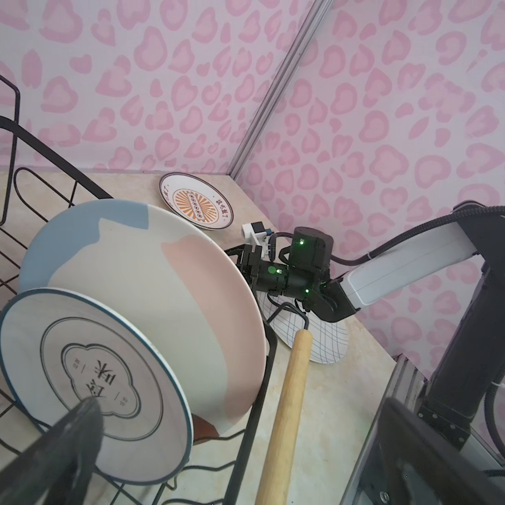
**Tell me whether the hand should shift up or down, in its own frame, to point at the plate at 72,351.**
down

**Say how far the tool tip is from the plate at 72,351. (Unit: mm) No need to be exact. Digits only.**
203

